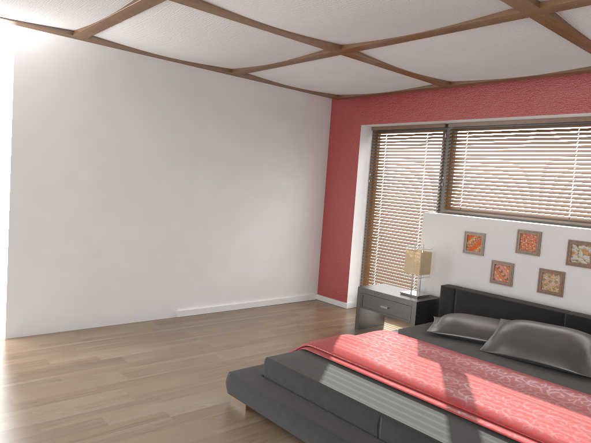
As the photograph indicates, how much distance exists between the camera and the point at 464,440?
2.26 meters

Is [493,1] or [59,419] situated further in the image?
[59,419]

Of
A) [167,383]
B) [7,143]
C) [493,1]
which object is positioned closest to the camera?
[493,1]

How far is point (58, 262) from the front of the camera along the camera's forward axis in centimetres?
426

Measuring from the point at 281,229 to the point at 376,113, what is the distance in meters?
1.66

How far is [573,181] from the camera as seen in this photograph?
13.9 feet

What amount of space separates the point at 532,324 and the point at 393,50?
214cm

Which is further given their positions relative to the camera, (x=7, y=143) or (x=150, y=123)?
(x=150, y=123)

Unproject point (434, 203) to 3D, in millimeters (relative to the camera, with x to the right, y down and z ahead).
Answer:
(1418, -180, 5230)

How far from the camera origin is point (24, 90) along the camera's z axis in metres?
3.97

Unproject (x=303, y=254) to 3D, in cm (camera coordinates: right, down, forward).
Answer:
(10, 39, 607)

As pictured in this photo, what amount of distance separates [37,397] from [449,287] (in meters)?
3.33

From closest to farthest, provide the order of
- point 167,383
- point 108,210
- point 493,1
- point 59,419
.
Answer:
1. point 493,1
2. point 59,419
3. point 167,383
4. point 108,210

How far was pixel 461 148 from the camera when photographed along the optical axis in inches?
197

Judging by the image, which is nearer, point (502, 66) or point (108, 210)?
point (502, 66)

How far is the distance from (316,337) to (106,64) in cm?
302

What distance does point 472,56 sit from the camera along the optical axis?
11.3 ft

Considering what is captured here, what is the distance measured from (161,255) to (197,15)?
2.44 meters

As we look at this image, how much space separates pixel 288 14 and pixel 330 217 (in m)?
3.46

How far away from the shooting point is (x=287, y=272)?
5.93 m

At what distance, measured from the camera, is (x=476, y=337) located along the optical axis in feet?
12.3

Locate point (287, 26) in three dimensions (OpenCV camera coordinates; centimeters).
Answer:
(-5, -121, 317)

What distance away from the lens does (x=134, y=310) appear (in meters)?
4.74
